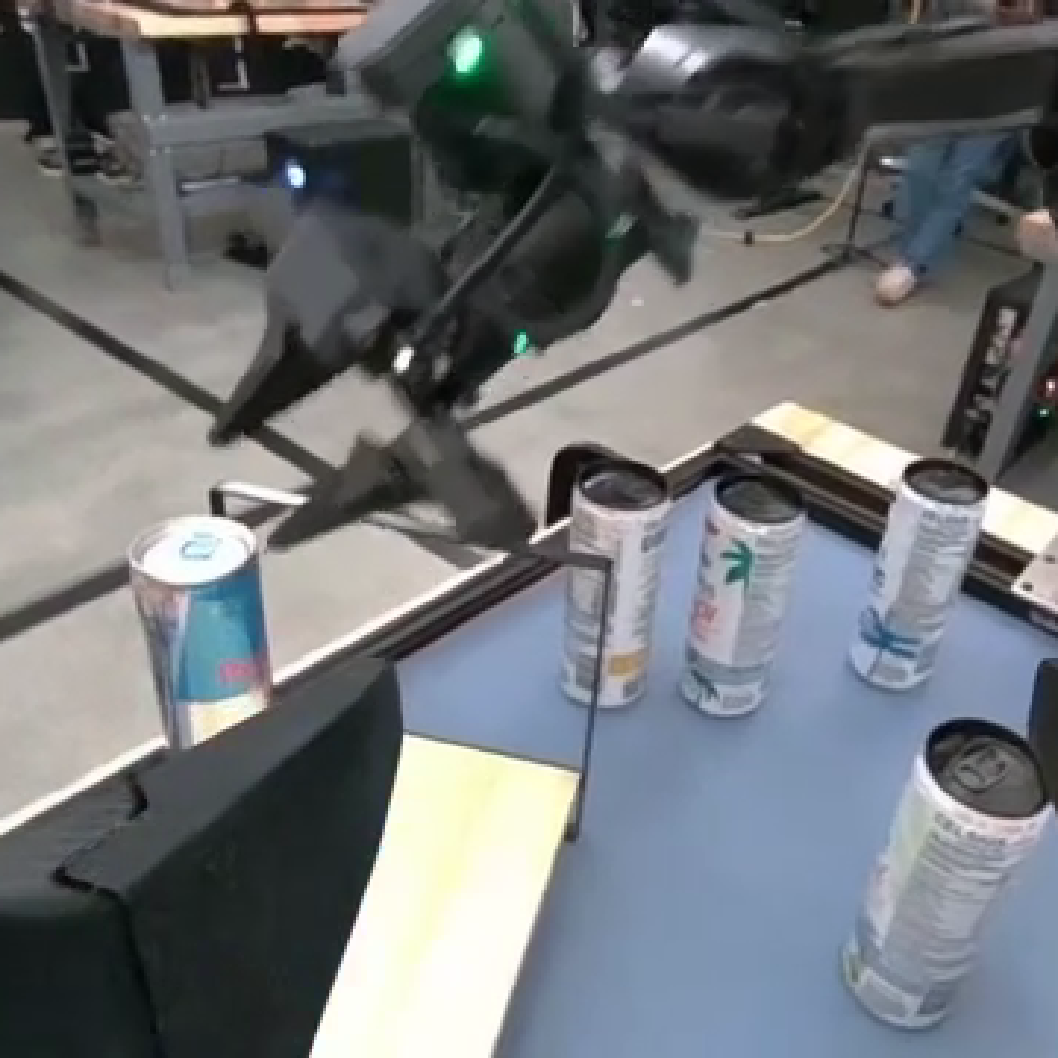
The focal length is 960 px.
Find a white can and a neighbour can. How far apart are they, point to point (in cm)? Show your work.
White can: pixel (753, 524), depth ≈ 53.5 cm
Neighbour can: pixel (624, 498), depth ≈ 54.6 cm
Difference in the image plane ≈ 7.4 cm
Depth difference = 54.6 - 53.5 = 1.1 cm
Total distance = √(difference in the image plane² + depth difference²) = √(7.4² + 1.1²) = 7.5 cm
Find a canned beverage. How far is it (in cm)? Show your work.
Location: (977, 803)
Edge pixels: (887, 852), (996, 894)
Span in the image = √((996 - 887)² + (894 - 852)²) = 117 px
Actual span ≈ 4.8 cm
Distance = focal length × actual span / span in the image = 960 × 4.8 / 117 = 39.4 cm
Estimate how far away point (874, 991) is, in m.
0.45
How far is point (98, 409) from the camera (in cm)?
262.1
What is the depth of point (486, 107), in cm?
33.8
